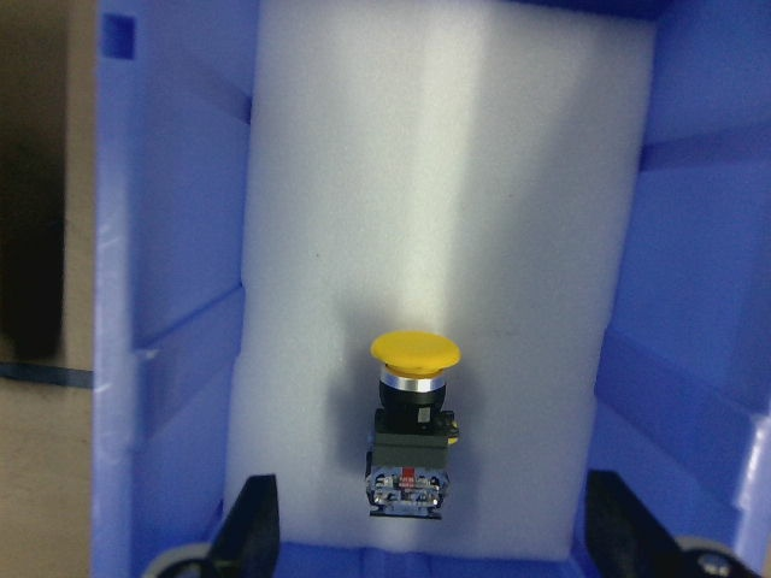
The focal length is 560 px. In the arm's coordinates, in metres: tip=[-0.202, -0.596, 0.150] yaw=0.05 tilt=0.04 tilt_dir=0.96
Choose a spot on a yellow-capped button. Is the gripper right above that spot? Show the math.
Yellow-capped button: pixel (413, 354)
Going straight down, the gripper lands at: (412, 408)
Error right in the picture: about 0.002 m
Error up in the picture: about 0.023 m
Picture right, in the arm's axes = (cos(yaw), sin(yaw)) = (cos(0.05), sin(0.05)) = (0.999, 0.050)
Picture up, in the arm's axes = (-sin(yaw), cos(yaw)) = (-0.050, 0.999)
Move = error right * picture right + error up * picture up = 0.002 * (0.999, 0.050) + 0.023 * (-0.050, 0.999) = (0.001, 0.023) m
Target = tip + move = (-0.202, -0.596) + (0.001, 0.023) = (-0.201, -0.573) m
Length of the move = sqrt(0.001^2 + 0.023^2) = 0.023 m
Lined up (within 0.02 m)? 0.023 >= 0.02, so no
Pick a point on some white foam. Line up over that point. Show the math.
White foam: pixel (446, 145)
Going straight down, the gripper lands at: (412, 408)
Error right in the picture: about 0.019 m
Error up in the picture: about 0.114 m
Picture right, in the arm's axes = (cos(yaw), sin(yaw)) = (cos(0.05), sin(0.05)) = (0.999, 0.050)
Picture up, in the arm's axes = (-sin(yaw), cos(yaw)) = (-0.050, 0.999)
Move = error right * picture right + error up * picture up = 0.019 * (0.999, 0.050) + 0.114 * (-0.050, 0.999) = (0.013, 0.115) m
Target = tip + move = (-0.202, -0.596) + (0.013, 0.115) = (-0.189, -0.481) m
Length of the move = sqrt(0.013^2 + 0.115^2) = 0.116 m
Already lined up (within 0.02 m)? 0.116 >= 0.02, so no
